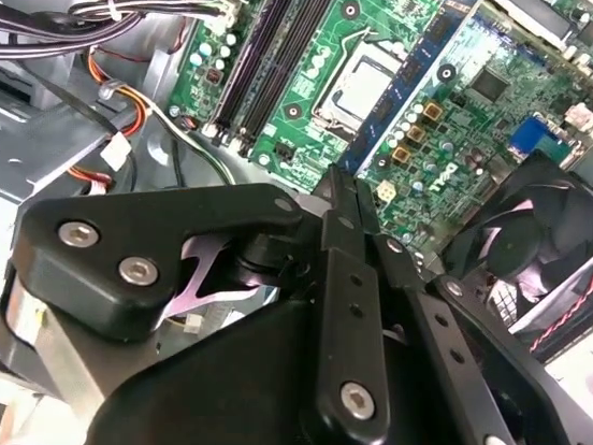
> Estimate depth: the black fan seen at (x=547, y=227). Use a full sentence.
The distance between the camera and the black fan seen at (x=547, y=227) comes out to 218 mm.
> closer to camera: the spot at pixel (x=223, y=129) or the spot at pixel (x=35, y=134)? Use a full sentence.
Out of the spot at pixel (x=223, y=129) and the spot at pixel (x=35, y=134), closest to the camera is the spot at pixel (x=35, y=134).
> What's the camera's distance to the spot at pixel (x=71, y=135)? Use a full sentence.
Looking through the camera, the spot at pixel (x=71, y=135) is about 233 mm away.
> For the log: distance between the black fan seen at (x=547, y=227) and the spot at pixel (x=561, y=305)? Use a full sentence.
The direct distance between the black fan seen at (x=547, y=227) and the spot at pixel (x=561, y=305) works out to 48 mm.
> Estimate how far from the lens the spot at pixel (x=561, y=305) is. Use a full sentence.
The distance from the camera to the spot at pixel (x=561, y=305) is 188 mm.
